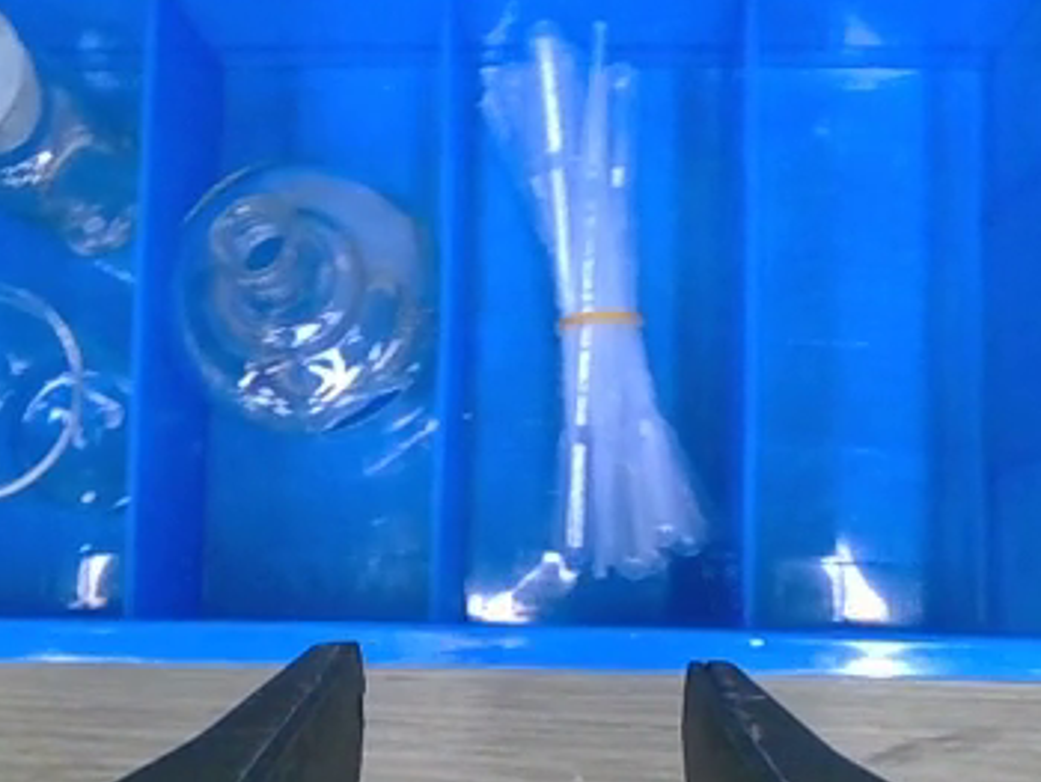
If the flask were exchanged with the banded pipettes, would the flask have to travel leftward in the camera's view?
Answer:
No.
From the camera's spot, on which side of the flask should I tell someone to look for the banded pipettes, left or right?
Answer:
Right.
